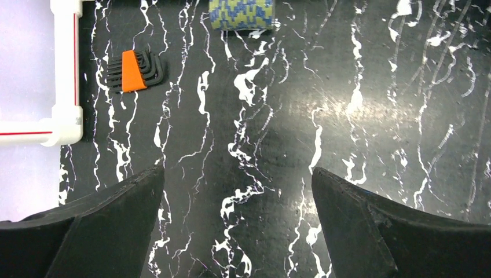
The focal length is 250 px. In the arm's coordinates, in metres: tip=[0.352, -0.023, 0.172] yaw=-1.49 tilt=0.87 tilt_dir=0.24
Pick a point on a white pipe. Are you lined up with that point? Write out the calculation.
White pipe: pixel (58, 130)
Going straight down, the gripper lands at: (261, 153)
Gap right in the image ≈ -0.240 m
Gap up in the image ≈ 0.026 m
Image right, in the arm's axes = (cos(yaw), sin(yaw)) = (cos(-1.49), sin(-1.49)) = (0.081, -0.997)
Image up, in the arm's axes = (-sin(yaw), cos(yaw)) = (0.997, 0.081)
Move = gap right × image right + gap up × image up = -0.240 × (0.081, -0.997) + 0.026 × (0.997, 0.081) = (0.006, 0.241) m
Goal = tip + move = (0.352, -0.023) + (0.006, 0.241) = (0.358, 0.218) m
Length of the move = √(0.006² + 0.241²) = 0.241 m
Lined up (within 0.02 m)? 0.241 ≥ 0.02, so no
